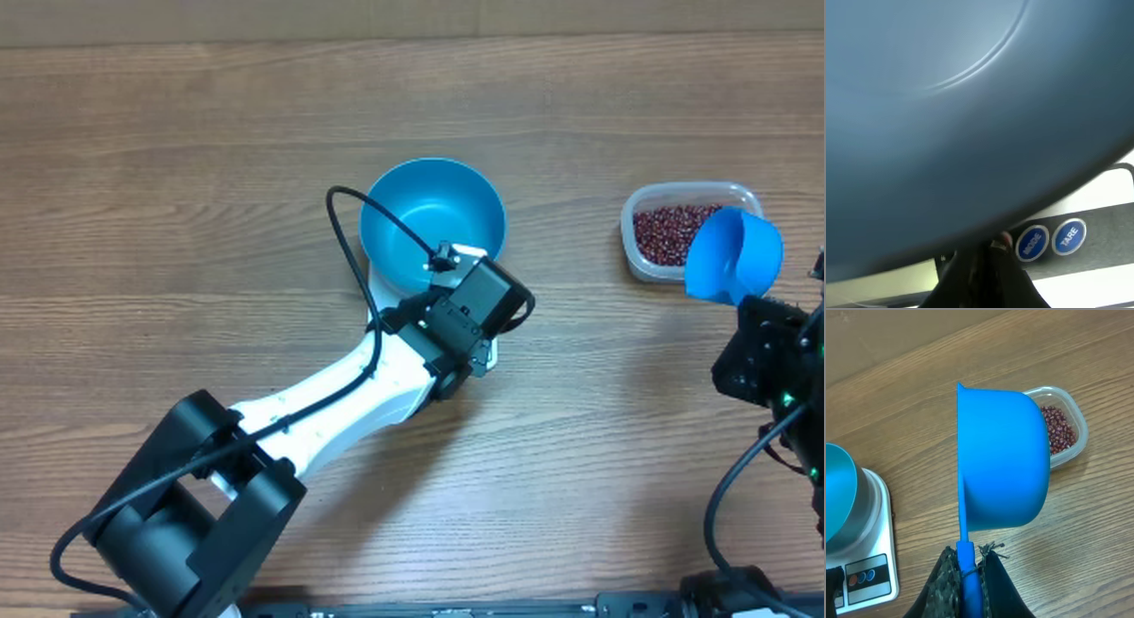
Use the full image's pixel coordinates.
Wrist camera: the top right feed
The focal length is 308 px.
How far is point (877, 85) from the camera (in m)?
0.12
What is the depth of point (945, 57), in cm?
11.6
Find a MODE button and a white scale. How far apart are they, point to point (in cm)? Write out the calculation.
MODE button: pixel (1032, 243), depth ≈ 11.8 cm
White scale: pixel (1131, 270), depth ≈ 11.7 cm
Difference across the image ≈ 3.9 cm
Depth difference = 11.8 − 11.7 = 0.1 cm
Straight-line distance = √(difference across the image² + depth difference²) = √(3.9² + 0.1²) = 3.9 cm
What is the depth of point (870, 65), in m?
0.12
